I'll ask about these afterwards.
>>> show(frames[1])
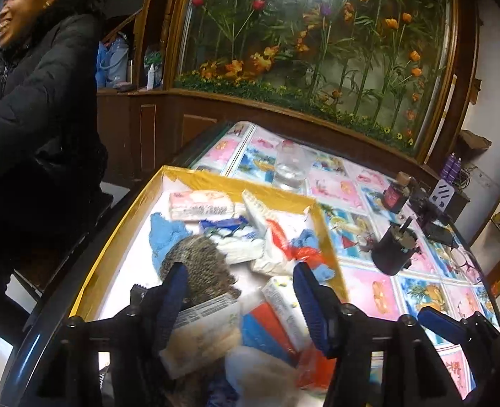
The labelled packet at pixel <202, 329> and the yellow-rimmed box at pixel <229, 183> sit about 0.21 m from each other.
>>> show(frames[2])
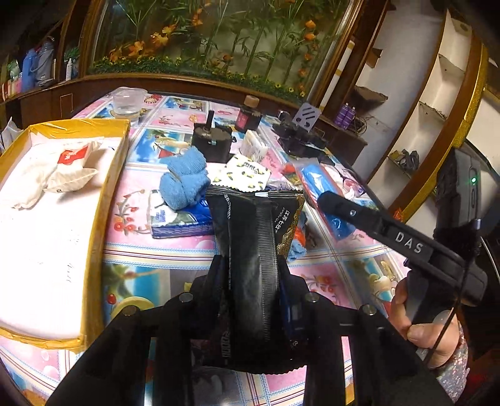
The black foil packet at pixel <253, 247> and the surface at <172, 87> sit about 1.34 m from each other.
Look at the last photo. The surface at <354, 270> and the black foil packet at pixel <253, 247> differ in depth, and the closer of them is the black foil packet at pixel <253, 247>.
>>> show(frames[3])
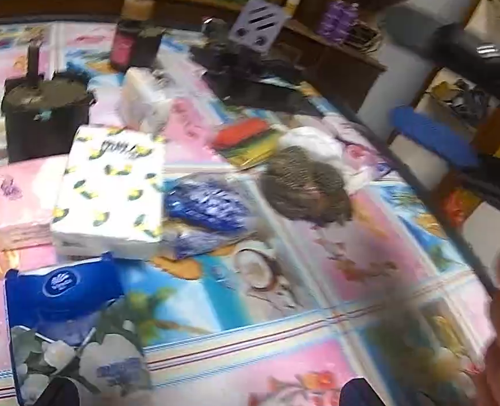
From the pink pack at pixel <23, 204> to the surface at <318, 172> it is 0.21 m.
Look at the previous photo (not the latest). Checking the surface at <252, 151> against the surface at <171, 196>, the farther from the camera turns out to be the surface at <252, 151>.
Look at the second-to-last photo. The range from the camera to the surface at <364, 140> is 1.52 m.
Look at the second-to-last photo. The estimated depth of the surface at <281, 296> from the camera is 0.09 m.
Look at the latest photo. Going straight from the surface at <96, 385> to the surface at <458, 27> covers 0.19 m.
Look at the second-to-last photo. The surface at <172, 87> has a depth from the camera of 1.01 m.
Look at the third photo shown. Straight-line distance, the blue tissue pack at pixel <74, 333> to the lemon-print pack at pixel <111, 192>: 0.07 m.
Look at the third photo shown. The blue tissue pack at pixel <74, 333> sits 0.13 m from the camera.
